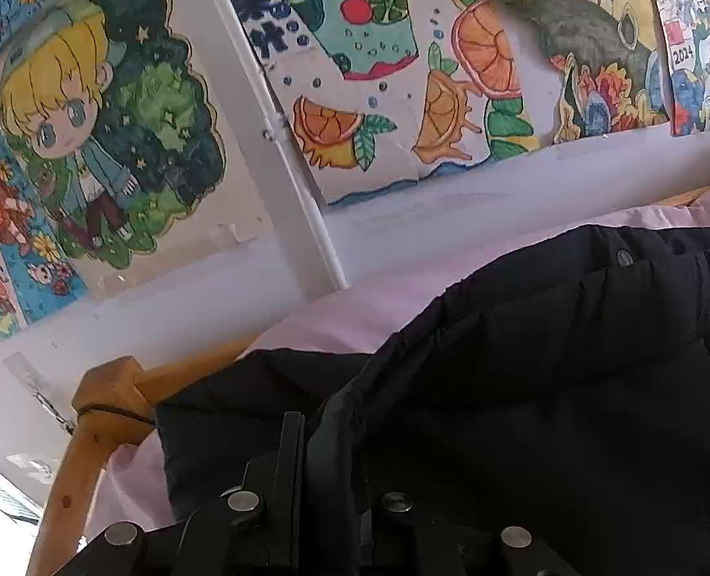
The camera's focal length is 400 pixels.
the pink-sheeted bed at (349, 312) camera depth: 35.8 cm
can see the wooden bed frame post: yes
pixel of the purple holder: not in view
